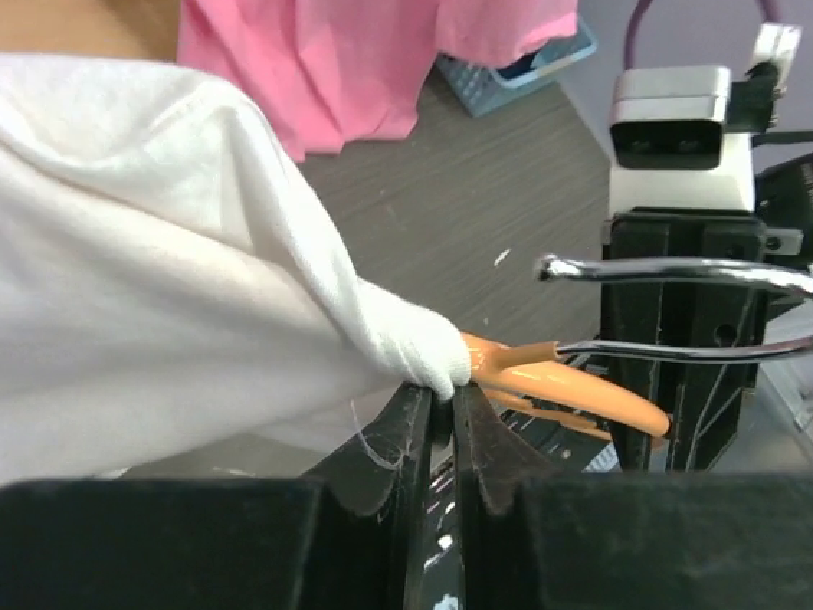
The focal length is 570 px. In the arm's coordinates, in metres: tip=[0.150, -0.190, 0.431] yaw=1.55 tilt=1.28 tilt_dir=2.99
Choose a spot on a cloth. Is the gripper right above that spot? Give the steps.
Cloth: pixel (182, 304)
Where the gripper would land: (440, 384)
Offset right in the picture ≈ -0.065 m
Offset up in the picture ≈ 0.016 m
Picture right, in the arm's axes = (cos(yaw), sin(yaw)) = (cos(1.55), sin(1.55)) = (0.021, 1.000)
Picture up, in the arm's axes = (-sin(yaw), cos(yaw)) = (-1.000, 0.021)
Move = offset right * picture right + offset up * picture up = -0.065 * (0.021, 1.000) + 0.016 * (-1.000, 0.021) = (-0.017, -0.065) m
New position = tip + move = (0.150, -0.190) + (-0.017, -0.065) = (0.133, -0.255) m
Length of the move = sqrt((-0.017)^2 + (-0.065)^2) = 0.067 m
Lined up (within 0.02 m)? 0.067 >= 0.02, so no
